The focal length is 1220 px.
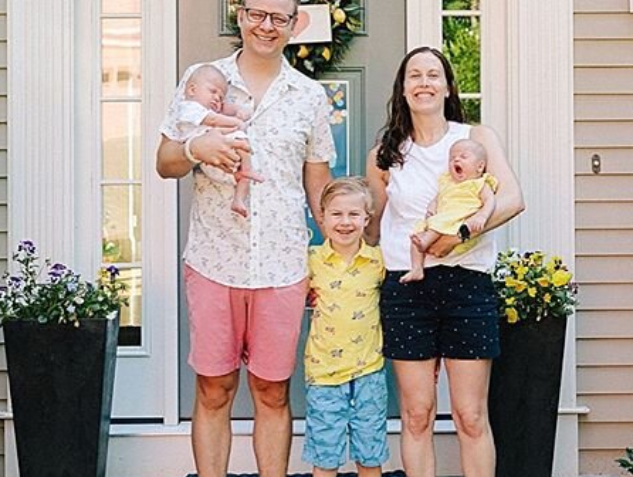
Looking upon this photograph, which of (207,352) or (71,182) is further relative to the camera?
(71,182)

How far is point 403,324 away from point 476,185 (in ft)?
1.42

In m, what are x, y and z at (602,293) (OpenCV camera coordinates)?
(1.03, 0.20, 4.42)

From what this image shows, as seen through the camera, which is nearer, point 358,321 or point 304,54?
point 358,321

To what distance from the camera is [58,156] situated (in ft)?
14.3

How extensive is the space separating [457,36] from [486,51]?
0.12m

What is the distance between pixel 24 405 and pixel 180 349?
0.76 meters

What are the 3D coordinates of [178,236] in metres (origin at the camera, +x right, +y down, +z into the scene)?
(-0.51, -0.01, 4.50)

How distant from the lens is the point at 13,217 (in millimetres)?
4366

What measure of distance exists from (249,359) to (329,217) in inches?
17.9

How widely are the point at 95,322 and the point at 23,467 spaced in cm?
53

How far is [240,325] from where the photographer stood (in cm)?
338

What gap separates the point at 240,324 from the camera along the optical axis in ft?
11.1

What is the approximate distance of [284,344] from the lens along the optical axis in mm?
3357

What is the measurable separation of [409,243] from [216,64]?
0.73 meters

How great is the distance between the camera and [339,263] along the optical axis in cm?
347

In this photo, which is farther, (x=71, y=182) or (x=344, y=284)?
(x=71, y=182)

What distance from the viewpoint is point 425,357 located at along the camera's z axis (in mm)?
3390

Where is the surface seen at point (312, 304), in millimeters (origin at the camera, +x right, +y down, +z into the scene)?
(-10, 189, 3502)

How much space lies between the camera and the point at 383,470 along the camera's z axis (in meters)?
4.42

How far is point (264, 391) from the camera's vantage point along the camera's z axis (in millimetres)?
3412
